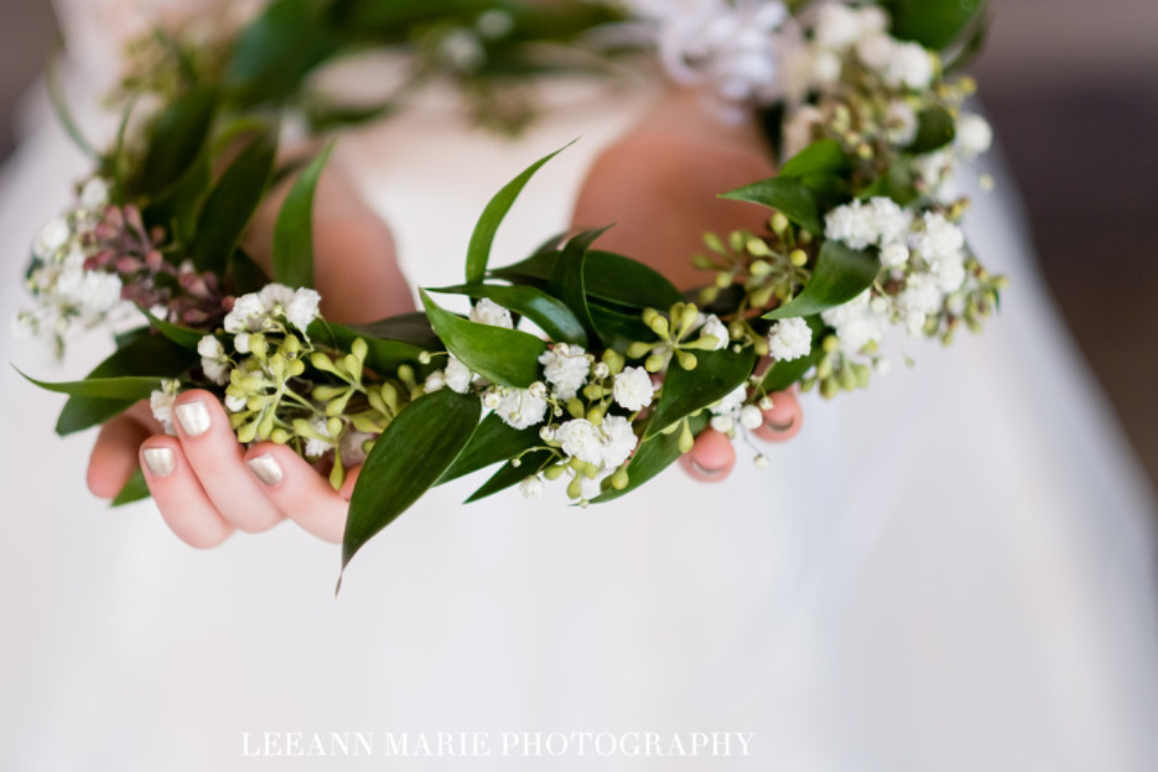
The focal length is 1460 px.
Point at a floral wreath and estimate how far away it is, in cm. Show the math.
Location: (566, 290)
Opposite edges: (31, 290), (984, 144)
Size in the image = √((984 - 31)² + (290 - 144)²) = 964 px
Physical size ≈ 25.5 cm
Distance = focal length × physical size / size in the image = 1460 × 25.5 / 964 = 38.6 cm
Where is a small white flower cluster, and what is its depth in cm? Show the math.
Location: (68, 279)
Opposite edges: (49, 353), (91, 180)
Size in the image = √((91 - 49)² + (353 - 180)²) = 178 px
Physical size ≈ 4.7 cm
Distance = focal length × physical size / size in the image = 1460 × 4.7 / 178 = 38.6 cm
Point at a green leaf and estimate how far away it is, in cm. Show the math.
Location: (603, 279)
Opposite edges: (490, 271), (680, 292)
Size in the image = √((680 - 490)² + (292 - 271)²) = 191 px
Physical size ≈ 4.9 cm
Distance = focal length × physical size / size in the image = 1460 × 4.9 / 191 = 37.5 cm
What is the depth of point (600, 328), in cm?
36.4
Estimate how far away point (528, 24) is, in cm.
55.4
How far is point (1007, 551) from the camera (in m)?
0.51
